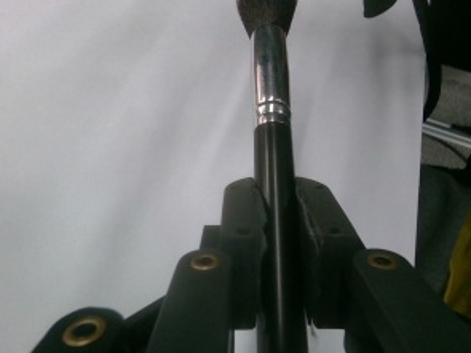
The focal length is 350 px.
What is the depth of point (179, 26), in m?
0.289
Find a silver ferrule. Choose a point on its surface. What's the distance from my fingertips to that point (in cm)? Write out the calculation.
Where the fingertips would meet: at (270, 208), depth ≈ 11.4 cm
Silver ferrule: at (270, 58), depth ≈ 10.9 cm
Ahead = object depth − fingertip depth = 10.9 − 11.4 = -0.5 cm
Right of the fingertips ≈ 0.0 cm
Down from the fingertips ≈ -4.8 cm
Total distance = √(ahead² + right² + down²) = √((-0.5)² + 0.0² + (-4.8)²) = 4.8 cm
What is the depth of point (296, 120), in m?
0.246
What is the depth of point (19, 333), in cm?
14.8
